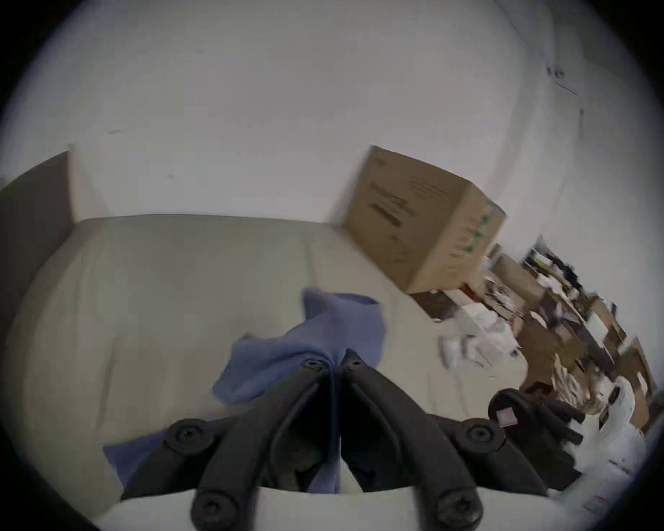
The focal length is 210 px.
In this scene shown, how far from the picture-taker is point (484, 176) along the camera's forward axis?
4.745 feet

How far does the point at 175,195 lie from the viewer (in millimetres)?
697

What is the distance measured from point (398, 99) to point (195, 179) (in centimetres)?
107.1

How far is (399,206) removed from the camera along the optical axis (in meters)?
0.813

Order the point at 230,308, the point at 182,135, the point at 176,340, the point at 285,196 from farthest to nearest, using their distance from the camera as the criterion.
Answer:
the point at 285,196 > the point at 182,135 > the point at 230,308 > the point at 176,340

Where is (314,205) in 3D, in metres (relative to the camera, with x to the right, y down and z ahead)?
(-0.091, -0.316, 1.050)

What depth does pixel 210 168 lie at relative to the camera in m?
0.715

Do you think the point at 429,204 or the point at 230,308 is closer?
the point at 230,308

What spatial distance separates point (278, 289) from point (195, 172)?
63.7 centimetres

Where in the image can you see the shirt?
(325,335)

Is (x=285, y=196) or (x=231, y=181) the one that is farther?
(x=285, y=196)

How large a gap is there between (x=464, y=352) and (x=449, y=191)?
22.30 inches

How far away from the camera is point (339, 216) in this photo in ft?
3.790

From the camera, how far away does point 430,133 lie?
39.70 inches

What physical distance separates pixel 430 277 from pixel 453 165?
1.042m

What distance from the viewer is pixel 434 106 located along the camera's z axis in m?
0.884

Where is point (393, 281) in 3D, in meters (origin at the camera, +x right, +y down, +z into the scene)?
(0.258, 0.068, 0.832)

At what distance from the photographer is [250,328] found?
1.457 ft
